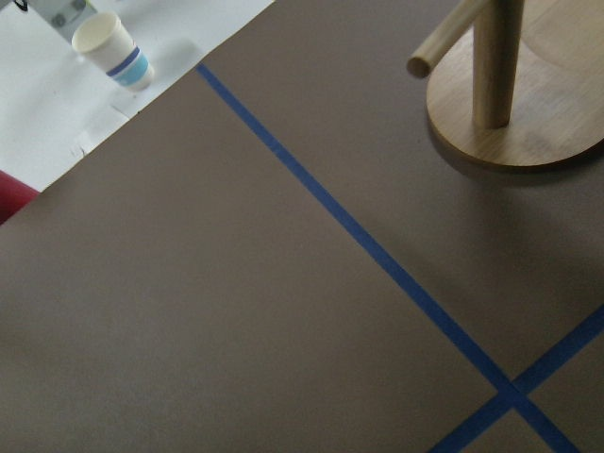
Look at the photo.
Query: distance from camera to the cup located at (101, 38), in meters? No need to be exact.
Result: Estimated at 0.54 meters.
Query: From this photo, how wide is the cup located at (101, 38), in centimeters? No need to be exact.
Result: Something like 6 centimeters.
